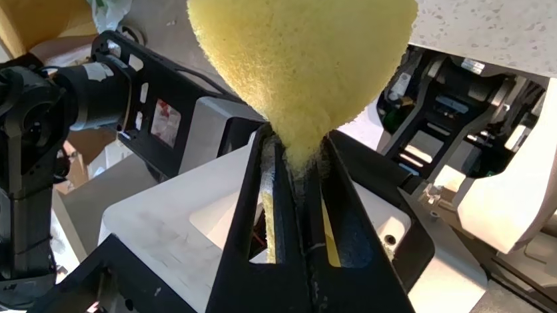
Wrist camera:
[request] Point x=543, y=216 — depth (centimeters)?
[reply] 97.9 centimeters
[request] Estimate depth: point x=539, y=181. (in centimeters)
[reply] 94.0 centimeters
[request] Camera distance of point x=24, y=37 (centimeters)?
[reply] 191.1 centimeters
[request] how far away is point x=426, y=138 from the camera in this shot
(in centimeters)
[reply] 98.6 centimeters
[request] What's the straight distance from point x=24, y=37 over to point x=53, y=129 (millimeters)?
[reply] 1784 millimeters
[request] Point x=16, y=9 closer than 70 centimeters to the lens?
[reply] no
